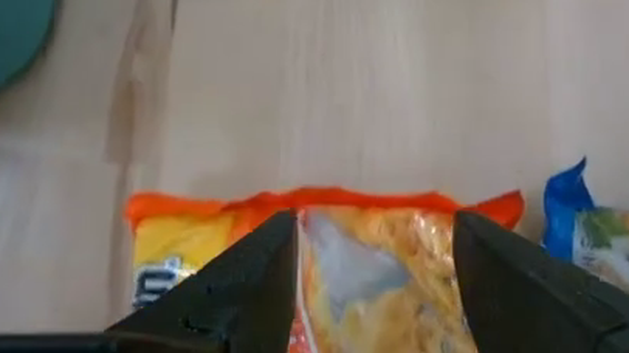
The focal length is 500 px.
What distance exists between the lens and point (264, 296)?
76 mm

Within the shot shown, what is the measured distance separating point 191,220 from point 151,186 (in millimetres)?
35

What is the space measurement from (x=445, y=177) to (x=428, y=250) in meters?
0.030

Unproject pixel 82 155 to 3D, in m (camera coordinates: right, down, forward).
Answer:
(-0.085, -0.008, 0.187)

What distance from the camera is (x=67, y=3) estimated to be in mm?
198

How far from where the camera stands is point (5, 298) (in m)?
0.185

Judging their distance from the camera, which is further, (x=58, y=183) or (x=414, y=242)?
(x=58, y=183)

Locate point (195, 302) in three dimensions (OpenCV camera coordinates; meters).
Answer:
(-0.015, 0.016, 0.067)

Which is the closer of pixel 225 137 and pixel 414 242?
pixel 414 242

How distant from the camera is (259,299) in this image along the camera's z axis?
74 mm

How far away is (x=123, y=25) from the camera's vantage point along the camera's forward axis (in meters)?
0.191

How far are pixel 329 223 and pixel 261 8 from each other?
87 millimetres

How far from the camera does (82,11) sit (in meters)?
0.196

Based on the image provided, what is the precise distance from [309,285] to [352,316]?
0.013 metres

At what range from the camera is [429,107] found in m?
0.160

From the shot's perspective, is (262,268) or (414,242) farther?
(414,242)

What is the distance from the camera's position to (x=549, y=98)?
0.497ft
